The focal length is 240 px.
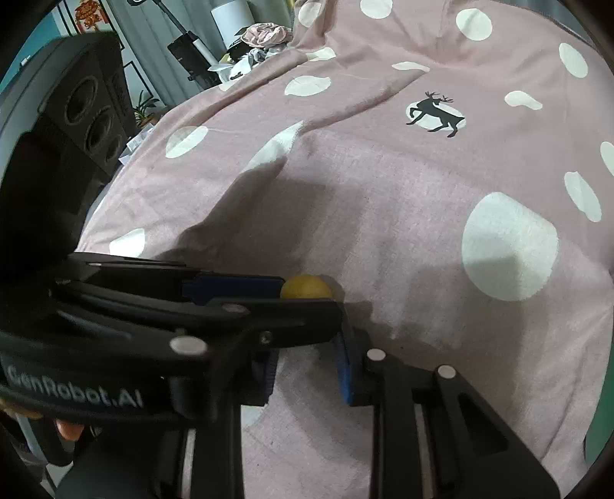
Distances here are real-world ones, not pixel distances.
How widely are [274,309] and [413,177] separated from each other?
11.3 centimetres

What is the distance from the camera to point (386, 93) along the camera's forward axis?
222mm

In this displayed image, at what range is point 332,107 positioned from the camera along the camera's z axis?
0.229 metres

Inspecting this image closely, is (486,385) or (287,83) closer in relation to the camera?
(486,385)

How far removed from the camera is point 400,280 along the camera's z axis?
0.395 ft

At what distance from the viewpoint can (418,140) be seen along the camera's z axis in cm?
17.5

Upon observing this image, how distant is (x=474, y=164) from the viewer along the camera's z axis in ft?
0.495

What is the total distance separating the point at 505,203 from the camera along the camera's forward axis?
100 mm

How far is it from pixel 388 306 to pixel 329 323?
43mm

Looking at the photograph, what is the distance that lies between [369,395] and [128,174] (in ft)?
1.325

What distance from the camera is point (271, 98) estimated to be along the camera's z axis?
277 millimetres

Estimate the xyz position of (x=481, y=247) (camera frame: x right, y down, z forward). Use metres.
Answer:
(0.096, -0.002, 0.106)

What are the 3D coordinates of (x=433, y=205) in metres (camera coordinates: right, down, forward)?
(0.073, -0.027, 0.122)

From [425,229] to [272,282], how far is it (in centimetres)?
9.2

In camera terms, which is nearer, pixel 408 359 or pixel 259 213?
pixel 408 359

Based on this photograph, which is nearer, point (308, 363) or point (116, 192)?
point (308, 363)

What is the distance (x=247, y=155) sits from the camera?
21.8 cm
